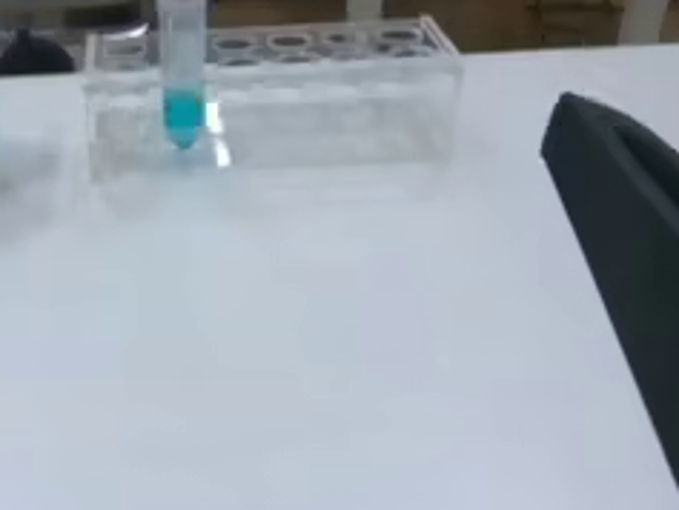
Prompt: I'm trying to figure out if pixel column 84, row 353 or pixel column 147, row 21 is closer to the camera. Which?
Response: The nearer one is pixel column 84, row 353.

Prompt: I'm trying to figure out if pixel column 213, row 477 or pixel column 560, row 78 is closer to the camera. Which?
Response: The nearer one is pixel column 213, row 477.

Prompt: I'm trying to figure out if pixel column 239, row 362 or pixel column 399, row 239 is closer to the camera. Which?
Response: The nearer one is pixel column 239, row 362.

Prompt: Quick one: depth of pixel column 353, row 75 in millimetres?
Response: Pixel column 353, row 75 sits about 634 millimeters away.

